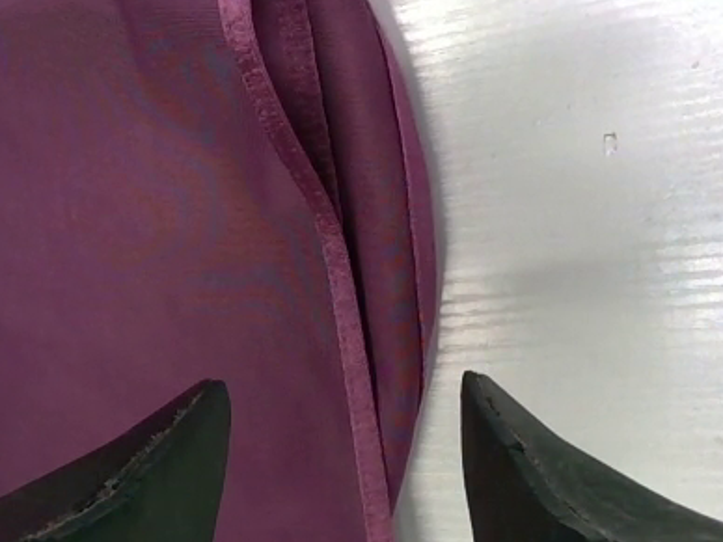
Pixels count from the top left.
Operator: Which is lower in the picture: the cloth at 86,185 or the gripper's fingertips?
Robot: the gripper's fingertips
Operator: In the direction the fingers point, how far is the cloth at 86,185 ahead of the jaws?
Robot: about 9.0 centimeters
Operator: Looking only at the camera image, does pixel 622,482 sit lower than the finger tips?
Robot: yes
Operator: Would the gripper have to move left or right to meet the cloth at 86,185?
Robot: left
